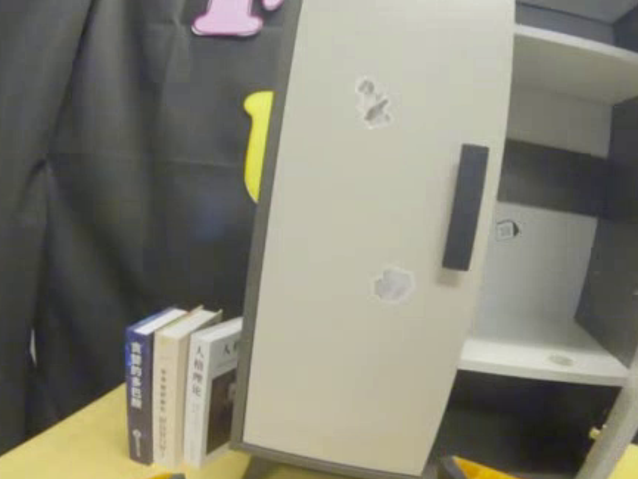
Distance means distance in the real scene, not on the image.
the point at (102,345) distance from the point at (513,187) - 43.1 inches
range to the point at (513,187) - 31.2 inches
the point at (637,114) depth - 24.4 inches
